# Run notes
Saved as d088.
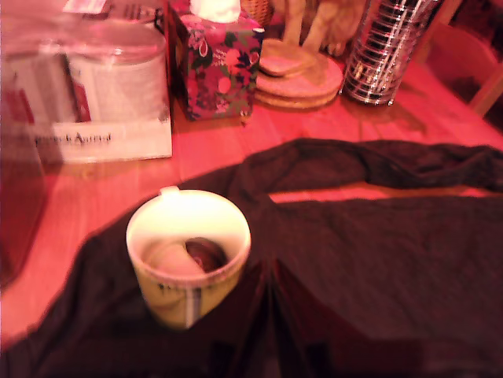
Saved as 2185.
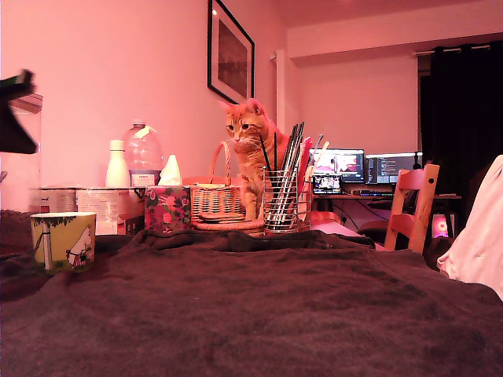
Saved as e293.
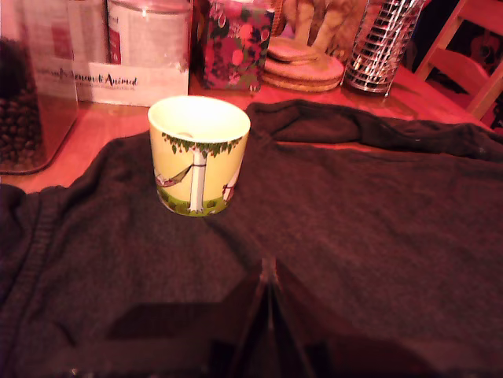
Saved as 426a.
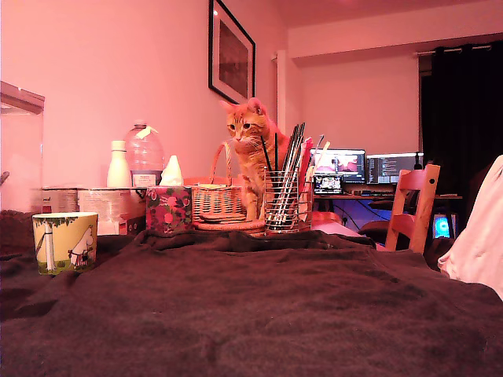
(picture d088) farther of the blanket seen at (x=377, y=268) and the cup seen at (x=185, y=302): the blanket
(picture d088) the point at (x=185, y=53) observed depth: 0.43 m
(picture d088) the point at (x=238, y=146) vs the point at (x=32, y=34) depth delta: 0.12 m
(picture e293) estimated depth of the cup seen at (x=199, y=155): 0.27 m
